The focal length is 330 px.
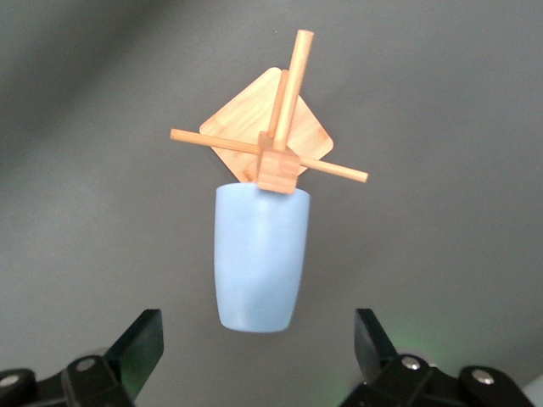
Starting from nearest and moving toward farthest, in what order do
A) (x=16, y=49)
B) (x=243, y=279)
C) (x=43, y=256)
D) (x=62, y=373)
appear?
(x=62, y=373)
(x=243, y=279)
(x=16, y=49)
(x=43, y=256)

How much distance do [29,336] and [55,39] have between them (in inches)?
20.78

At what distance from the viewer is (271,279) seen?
0.240 metres

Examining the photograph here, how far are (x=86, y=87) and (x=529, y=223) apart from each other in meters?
0.799

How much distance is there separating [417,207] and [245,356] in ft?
1.423

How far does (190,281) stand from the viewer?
0.598 metres

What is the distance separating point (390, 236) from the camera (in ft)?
1.947

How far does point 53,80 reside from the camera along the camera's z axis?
1.646ft

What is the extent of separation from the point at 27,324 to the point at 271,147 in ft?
2.131

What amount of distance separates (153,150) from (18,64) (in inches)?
9.10

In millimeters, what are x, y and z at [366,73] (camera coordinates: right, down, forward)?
(147, -210, 520)

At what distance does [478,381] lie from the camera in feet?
0.305

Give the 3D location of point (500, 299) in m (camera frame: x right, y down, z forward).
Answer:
(0.445, 0.187, 0.638)

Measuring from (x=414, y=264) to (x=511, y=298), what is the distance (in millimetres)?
219

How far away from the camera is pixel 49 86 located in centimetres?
50.4

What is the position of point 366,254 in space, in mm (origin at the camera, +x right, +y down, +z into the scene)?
(169, 92, 601)

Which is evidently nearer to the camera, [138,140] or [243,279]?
[243,279]

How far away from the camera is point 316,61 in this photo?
512mm

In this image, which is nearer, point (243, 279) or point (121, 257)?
point (243, 279)

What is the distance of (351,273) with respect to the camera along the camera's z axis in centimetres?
60.9

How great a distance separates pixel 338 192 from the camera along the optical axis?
56.9 centimetres

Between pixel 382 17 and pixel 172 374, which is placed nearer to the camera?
pixel 382 17

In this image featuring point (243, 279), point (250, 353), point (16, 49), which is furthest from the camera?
point (250, 353)
